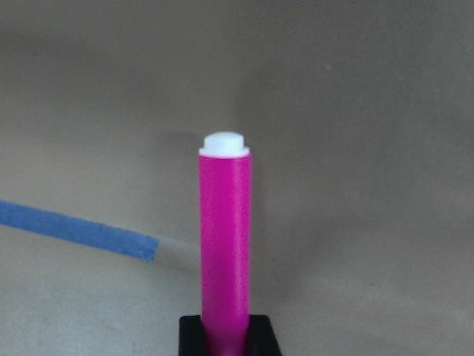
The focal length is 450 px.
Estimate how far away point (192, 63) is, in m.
0.15
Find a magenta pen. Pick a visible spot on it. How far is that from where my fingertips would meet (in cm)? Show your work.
Where the fingertips would meet: at (223, 343), depth ≈ 16.0 cm
Magenta pen: at (223, 155), depth ≈ 12.9 cm
Forward = object depth − fingertip depth = 12.9 − 16.0 = -3.1 cm
Right of the fingertips ≈ -0.2 cm
Down from the fingertips ≈ -6.5 cm
Distance = √(forward² + right² + down²) = √((-3.1)² + (-0.2)² + (-6.5)²) = 7.2 cm
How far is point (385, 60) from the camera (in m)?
0.14
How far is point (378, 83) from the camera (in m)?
0.14
